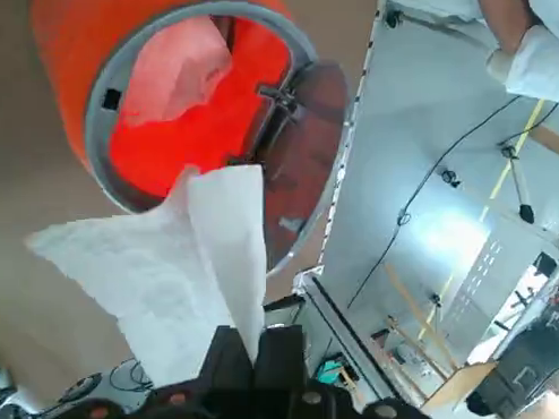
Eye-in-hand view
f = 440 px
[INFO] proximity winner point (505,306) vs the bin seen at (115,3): The bin seen at (115,3).
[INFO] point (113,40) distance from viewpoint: 0.24 meters.
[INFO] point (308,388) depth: 0.11 meters.
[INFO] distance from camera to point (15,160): 0.45 meters.
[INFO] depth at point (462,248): 2.96 meters.
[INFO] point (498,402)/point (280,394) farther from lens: Point (498,402).
